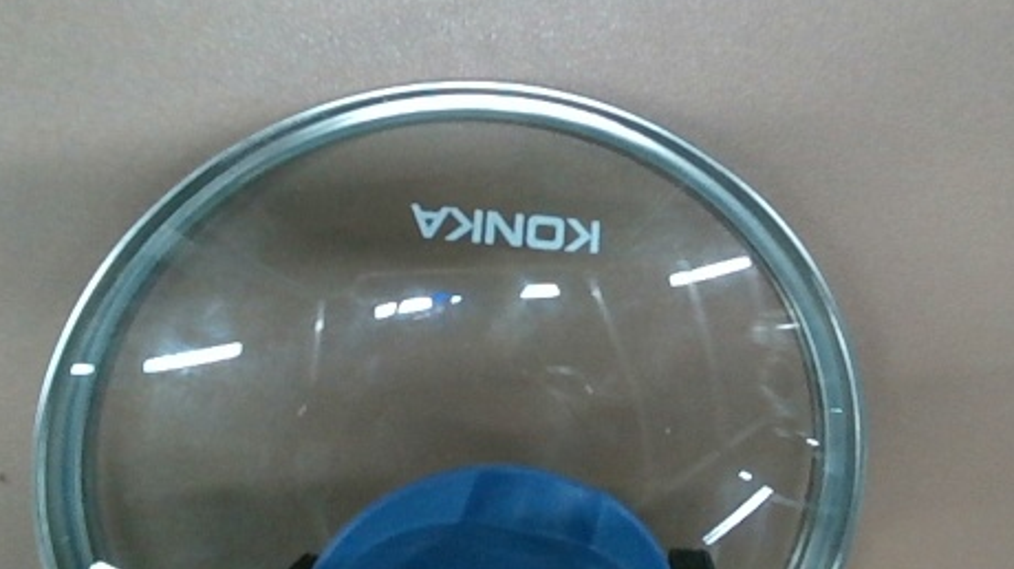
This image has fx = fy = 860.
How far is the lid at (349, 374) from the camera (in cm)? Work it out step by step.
Physical size ~ 16.6 cm
Edge pixels: (45, 388), (847, 352)
Apparent size = sqrt((847 - 45)**2 + (388 - 352)**2) = 803 px
Distance from the camera = focal length * physical size / apparent size = 860 * 16.6 / 803 = 17.8 cm
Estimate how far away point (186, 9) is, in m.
0.159
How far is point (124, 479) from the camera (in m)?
0.178
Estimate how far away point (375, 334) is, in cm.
17.8
